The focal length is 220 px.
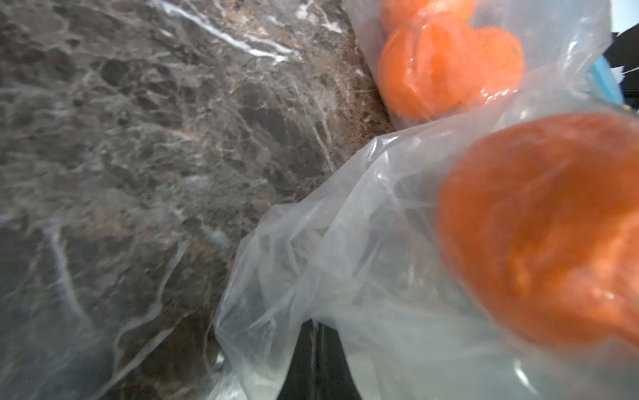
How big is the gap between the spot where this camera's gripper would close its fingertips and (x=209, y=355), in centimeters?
5.2

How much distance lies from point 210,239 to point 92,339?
5.2cm

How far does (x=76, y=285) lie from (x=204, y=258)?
0.045 m

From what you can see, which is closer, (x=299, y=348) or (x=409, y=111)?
(x=299, y=348)

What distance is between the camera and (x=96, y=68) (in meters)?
0.102

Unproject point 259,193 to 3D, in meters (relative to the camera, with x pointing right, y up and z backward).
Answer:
(-0.031, 0.000, -0.129)

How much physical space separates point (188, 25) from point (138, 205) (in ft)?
0.322

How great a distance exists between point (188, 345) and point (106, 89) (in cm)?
11.4

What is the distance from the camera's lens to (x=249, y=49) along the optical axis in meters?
0.144

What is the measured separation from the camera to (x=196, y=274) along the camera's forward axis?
106 millimetres

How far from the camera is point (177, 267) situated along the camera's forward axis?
103mm

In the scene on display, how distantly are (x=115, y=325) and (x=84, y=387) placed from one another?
0.020 m

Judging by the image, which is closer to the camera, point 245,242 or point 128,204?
point 128,204

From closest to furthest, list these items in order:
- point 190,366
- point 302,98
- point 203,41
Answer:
1. point 190,366
2. point 203,41
3. point 302,98

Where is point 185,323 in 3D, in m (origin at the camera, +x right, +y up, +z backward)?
(-0.057, -0.054, -0.100)

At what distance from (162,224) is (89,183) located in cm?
3.1

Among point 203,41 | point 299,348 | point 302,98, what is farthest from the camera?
point 302,98

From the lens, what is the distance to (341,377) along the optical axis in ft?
0.201

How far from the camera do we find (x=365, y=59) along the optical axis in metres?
0.203

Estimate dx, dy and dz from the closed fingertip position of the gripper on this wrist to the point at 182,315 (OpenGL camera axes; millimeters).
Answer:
(-59, 0, -5)

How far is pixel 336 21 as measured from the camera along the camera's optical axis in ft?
0.632

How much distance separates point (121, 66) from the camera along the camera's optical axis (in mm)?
107

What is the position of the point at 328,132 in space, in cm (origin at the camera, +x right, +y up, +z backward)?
(1.1, 4.2, -16.4)

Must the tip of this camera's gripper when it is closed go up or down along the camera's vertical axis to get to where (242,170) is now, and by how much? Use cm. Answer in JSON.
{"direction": "up", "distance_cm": 6.3}

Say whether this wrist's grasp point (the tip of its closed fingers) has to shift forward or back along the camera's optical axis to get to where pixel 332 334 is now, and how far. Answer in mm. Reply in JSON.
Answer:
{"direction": "back", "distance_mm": 18}

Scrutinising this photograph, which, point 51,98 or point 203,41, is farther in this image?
point 203,41

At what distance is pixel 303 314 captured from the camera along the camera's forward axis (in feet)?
0.281
